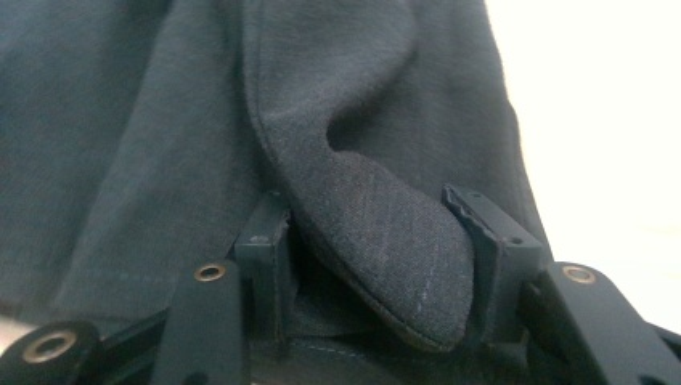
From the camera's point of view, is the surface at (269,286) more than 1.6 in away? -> yes
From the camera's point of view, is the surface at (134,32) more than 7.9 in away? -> no
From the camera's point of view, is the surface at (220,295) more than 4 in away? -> no
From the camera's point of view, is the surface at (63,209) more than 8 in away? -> no
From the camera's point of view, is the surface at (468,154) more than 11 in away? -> no
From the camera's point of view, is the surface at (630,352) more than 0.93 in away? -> yes
